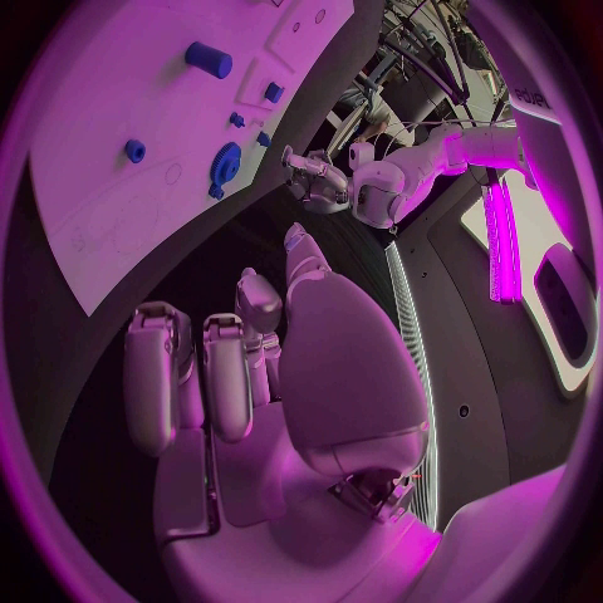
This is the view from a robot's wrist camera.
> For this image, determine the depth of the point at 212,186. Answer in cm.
23.3 centimeters
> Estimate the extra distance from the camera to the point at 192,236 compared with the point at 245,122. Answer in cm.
8.9 centimeters
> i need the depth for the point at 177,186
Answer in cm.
16.4 centimeters
